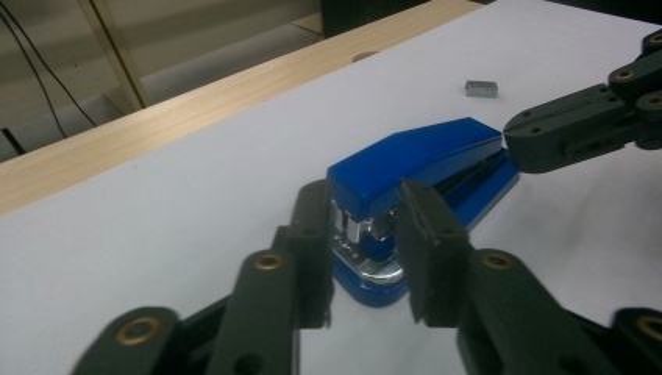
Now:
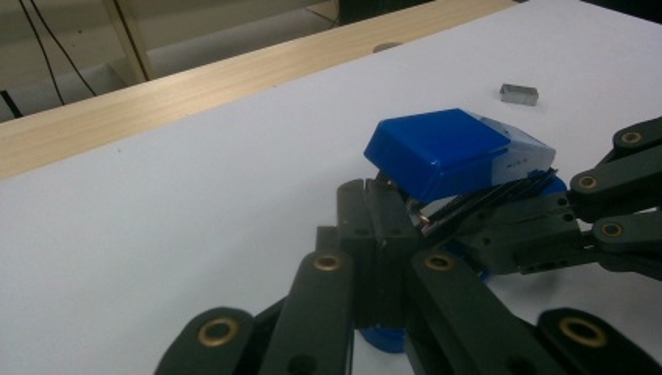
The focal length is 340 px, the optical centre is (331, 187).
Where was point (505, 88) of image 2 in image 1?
[468, 84]
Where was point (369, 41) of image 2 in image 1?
[350, 51]
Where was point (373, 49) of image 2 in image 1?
[353, 58]
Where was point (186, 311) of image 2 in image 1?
[204, 293]
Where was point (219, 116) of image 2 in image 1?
[217, 130]
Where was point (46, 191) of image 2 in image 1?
[74, 207]
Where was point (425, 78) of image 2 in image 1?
[399, 82]
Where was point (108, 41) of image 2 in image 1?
[103, 72]
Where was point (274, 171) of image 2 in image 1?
[269, 173]
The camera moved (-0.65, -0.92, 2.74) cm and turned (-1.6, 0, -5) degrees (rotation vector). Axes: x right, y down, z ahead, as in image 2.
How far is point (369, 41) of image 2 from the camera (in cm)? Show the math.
Same point in image 1: (350, 51)
Lens distortion: small
Corrected for the turn = (350, 51) rotated by (1.6, 0, 5) degrees = (363, 42)
Parallax in x = 363 − 369 = -6 px, too small to triangulate
Depth ≈ 35.8 cm
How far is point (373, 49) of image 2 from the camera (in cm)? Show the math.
Same point in image 1: (353, 58)
Lens distortion: small
Corrected for the turn = (353, 58) rotated by (1.6, 0, 5) degrees = (365, 49)
Parallax in x = 365 − 373 = -8 px, too small to triangulate
Depth ≈ 34.6 cm
